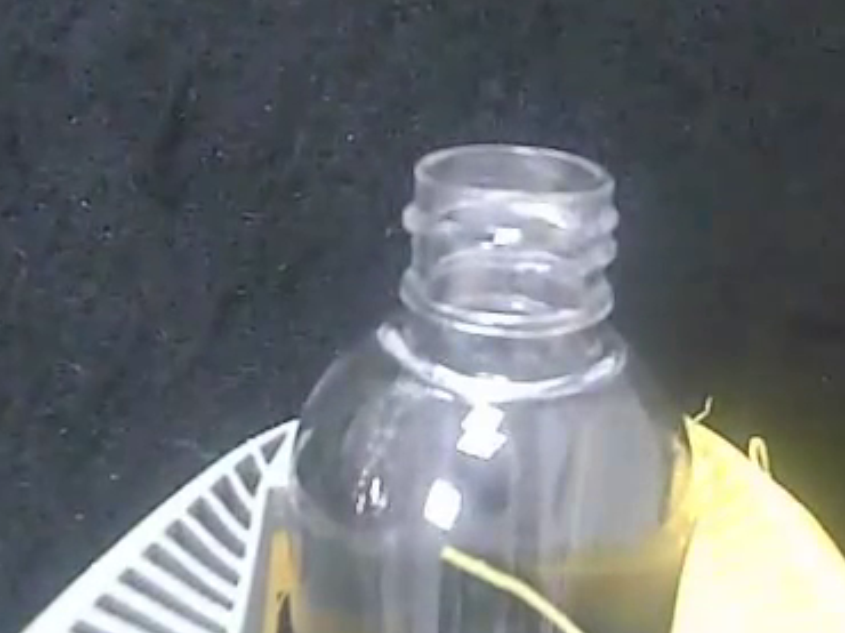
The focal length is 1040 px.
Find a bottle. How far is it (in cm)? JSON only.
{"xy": [489, 428], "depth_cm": 10.3}
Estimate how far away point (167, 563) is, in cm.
10.2
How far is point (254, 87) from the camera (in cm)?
18.7
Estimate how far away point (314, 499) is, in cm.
10.8
